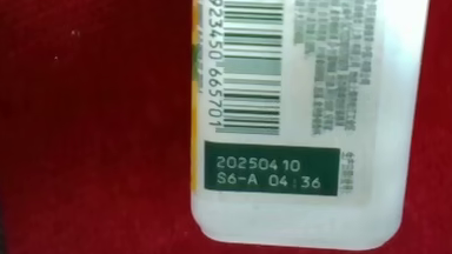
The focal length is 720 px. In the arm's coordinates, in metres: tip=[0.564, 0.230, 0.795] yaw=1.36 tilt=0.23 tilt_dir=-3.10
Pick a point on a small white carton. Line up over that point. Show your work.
Small white carton: pixel (307, 44)
Going straight down, the gripper lands at: (288, 187)
Gap right in the image ≈ 0.003 m
Gap up in the image ≈ 0.027 m
Image right, in the arm's axes = (cos(yaw), sin(yaw)) = (cos(1.36), sin(1.36)) = (0.209, 0.978)
Image up, in the arm's axes = (-sin(yaw), cos(yaw)) = (-0.978, 0.209)
Move = gap right × image right + gap up × image up = 0.003 × (0.209, 0.978) + 0.027 × (-0.978, 0.209) = (-0.026, 0.009) m
New position = tip + move = (0.564, 0.230) + (-0.026, 0.009) = (0.538, 0.239) m
Length of the move = √((-0.026)² + 0.009²) = 0.028 m
Lined up already (within 0.02 m)? 0.028 ≥ 0.02, so no
